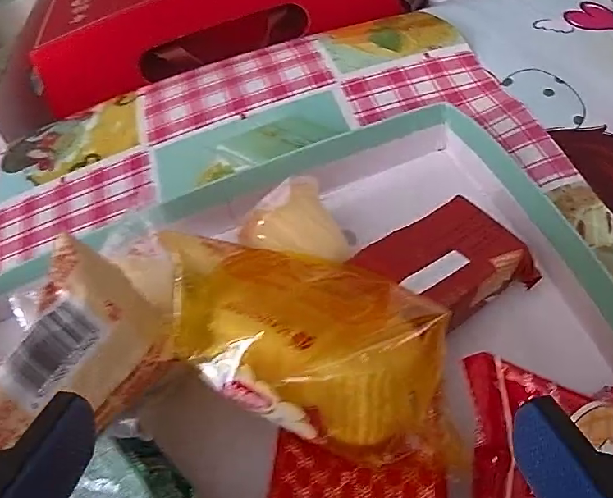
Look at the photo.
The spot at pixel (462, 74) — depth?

Its depth is about 29.9 centimetres.

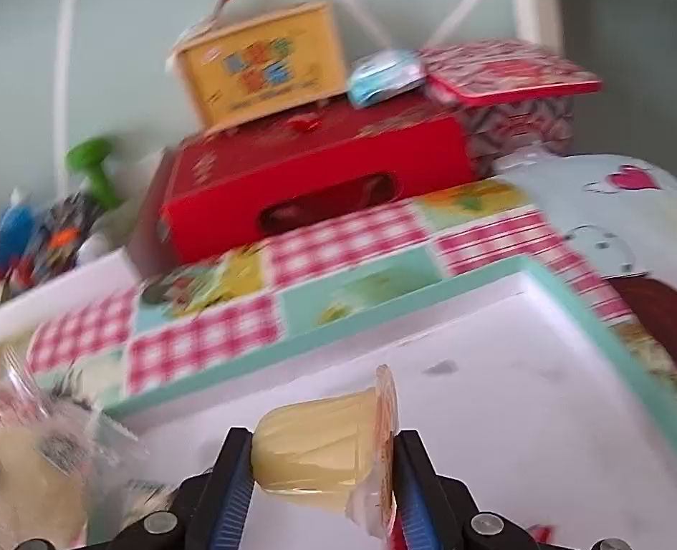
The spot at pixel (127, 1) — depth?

Its depth is about 50.0 centimetres.

